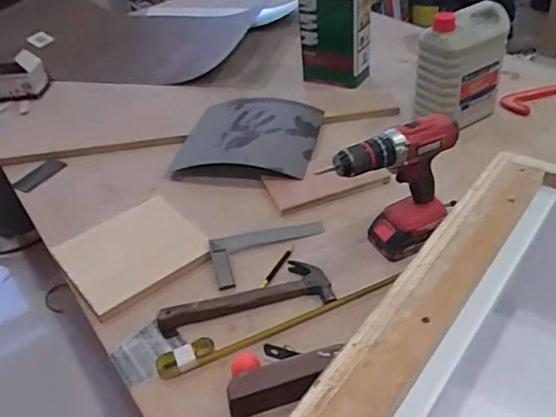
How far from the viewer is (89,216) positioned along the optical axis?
104.2 centimetres

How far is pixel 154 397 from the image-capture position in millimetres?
708

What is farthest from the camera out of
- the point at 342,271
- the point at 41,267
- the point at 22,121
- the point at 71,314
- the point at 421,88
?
the point at 41,267

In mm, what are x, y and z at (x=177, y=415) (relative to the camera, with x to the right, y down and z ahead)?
(-131, 269, 684)

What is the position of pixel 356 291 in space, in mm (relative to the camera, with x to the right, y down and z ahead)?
(117, 124, 788)

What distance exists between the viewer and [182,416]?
68.1 centimetres

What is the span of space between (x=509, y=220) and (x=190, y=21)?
168.0cm

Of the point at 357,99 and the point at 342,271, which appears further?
the point at 357,99

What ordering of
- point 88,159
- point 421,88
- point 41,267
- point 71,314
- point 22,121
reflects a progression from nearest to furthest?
point 421,88 < point 88,159 < point 22,121 < point 71,314 < point 41,267

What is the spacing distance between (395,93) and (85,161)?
2.435 ft

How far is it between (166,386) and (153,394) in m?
0.020

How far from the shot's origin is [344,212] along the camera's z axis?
3.084 feet

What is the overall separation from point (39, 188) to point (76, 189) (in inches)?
3.26

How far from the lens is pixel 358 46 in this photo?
125.7cm

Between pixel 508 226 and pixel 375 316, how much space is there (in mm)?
191

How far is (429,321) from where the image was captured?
452 mm

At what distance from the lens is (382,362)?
0.428 metres

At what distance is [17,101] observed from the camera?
5.228 ft

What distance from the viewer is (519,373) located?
0.623m

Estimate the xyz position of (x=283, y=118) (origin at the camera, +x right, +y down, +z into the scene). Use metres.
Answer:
(0.012, -0.199, 1.165)

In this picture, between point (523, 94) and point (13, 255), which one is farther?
point (13, 255)

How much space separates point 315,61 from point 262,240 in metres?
0.606

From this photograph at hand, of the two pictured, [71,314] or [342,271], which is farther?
[71,314]
